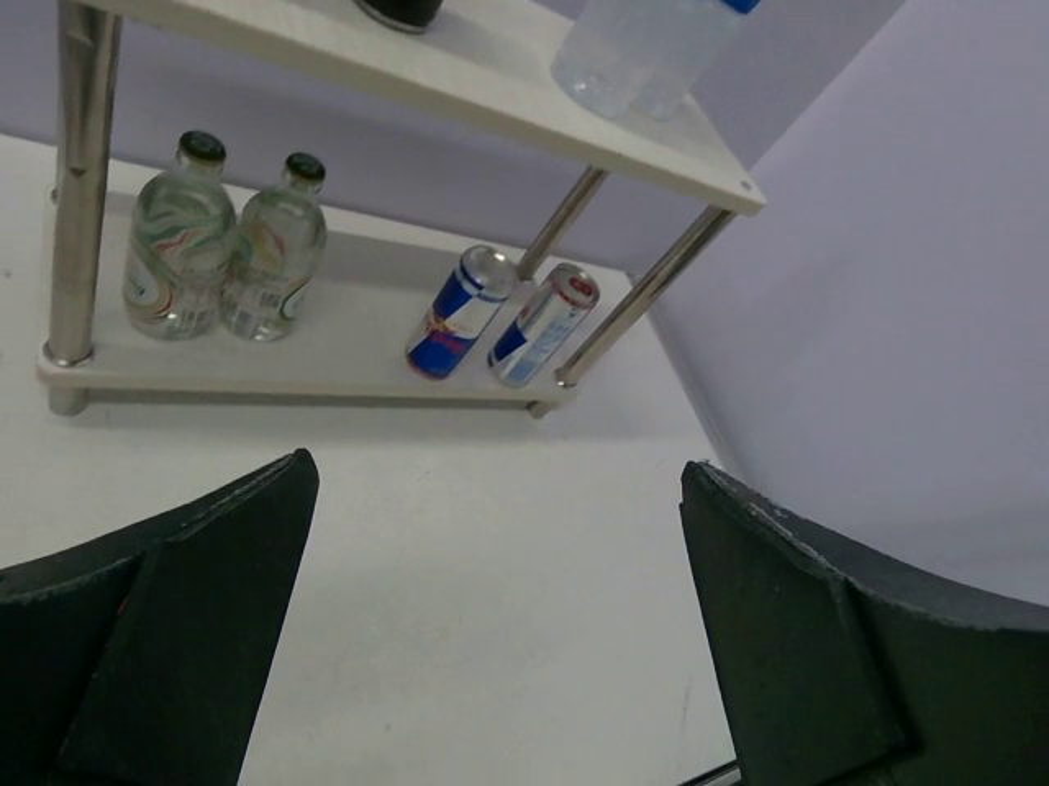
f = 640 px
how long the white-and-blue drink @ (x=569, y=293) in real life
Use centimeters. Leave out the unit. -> 14.0
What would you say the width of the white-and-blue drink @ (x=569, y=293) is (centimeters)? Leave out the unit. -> 5.0
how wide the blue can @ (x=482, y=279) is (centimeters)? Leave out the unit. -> 5.0
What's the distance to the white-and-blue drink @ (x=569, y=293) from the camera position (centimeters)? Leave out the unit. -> 58.3
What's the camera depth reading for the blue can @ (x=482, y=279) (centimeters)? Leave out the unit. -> 53.4
